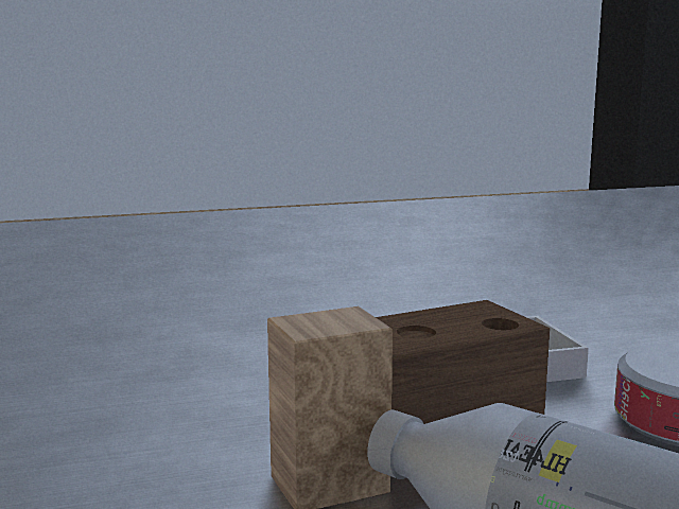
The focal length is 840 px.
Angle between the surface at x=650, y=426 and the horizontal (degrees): 89
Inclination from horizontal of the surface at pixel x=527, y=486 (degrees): 56
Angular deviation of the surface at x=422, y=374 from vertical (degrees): 0
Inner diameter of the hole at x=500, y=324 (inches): 0.9
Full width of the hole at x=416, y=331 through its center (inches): 0.9
